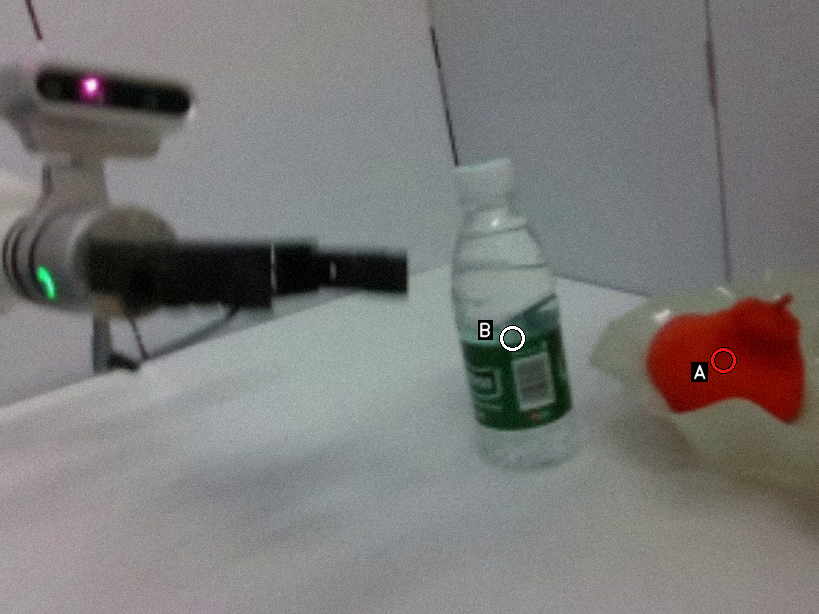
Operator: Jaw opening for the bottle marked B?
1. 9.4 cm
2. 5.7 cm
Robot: 2
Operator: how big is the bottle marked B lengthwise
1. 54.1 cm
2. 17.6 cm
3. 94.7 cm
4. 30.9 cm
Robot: 2
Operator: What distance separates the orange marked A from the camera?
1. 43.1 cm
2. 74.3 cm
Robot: 1
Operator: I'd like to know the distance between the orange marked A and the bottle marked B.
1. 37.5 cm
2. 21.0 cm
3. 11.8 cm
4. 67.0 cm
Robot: 3
